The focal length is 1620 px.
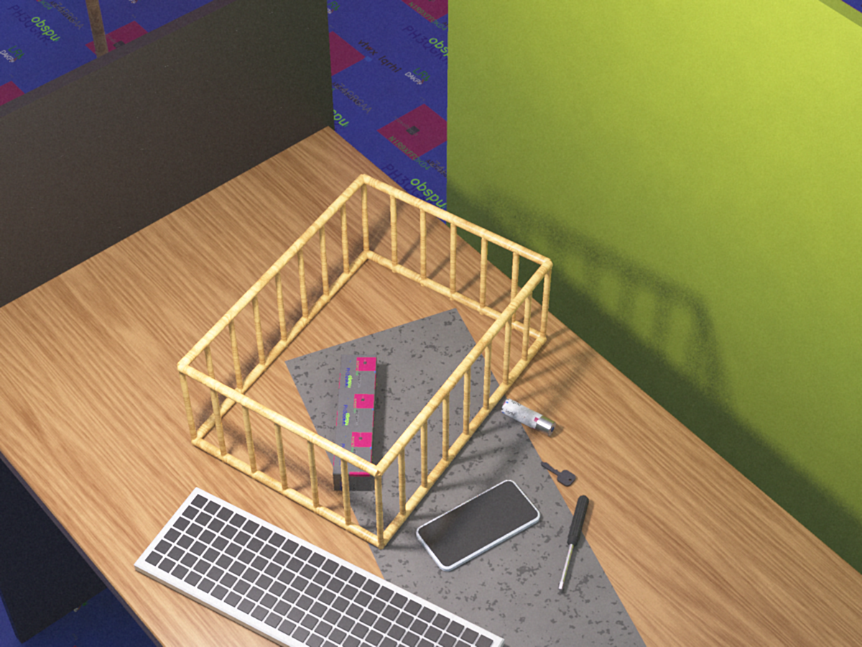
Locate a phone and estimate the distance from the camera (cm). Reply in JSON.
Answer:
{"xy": [478, 525], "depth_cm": 199.0}

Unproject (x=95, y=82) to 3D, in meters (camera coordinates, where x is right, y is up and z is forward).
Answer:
(-0.434, 0.312, 2.101)

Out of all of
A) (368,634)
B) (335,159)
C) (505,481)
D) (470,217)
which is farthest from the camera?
(470,217)

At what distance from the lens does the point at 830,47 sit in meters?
1.92

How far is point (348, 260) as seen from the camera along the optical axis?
2.24 m

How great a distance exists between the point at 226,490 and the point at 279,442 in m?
0.14

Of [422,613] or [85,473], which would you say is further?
[85,473]

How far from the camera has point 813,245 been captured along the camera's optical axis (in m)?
2.12

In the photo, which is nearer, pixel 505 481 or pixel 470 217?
pixel 505 481

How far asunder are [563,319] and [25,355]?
951mm

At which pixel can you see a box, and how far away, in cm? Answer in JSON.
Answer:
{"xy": [355, 418], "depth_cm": 206.2}

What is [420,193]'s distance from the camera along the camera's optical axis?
3461mm

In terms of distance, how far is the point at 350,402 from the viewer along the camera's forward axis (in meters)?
2.08

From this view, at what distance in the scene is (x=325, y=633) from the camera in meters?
1.88

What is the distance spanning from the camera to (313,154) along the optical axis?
7.982 ft

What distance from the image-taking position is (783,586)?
6.374ft

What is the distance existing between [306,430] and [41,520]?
0.86 meters

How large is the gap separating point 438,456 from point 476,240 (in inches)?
32.83

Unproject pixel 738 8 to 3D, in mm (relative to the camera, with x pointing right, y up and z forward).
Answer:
(381, 389, 2008)
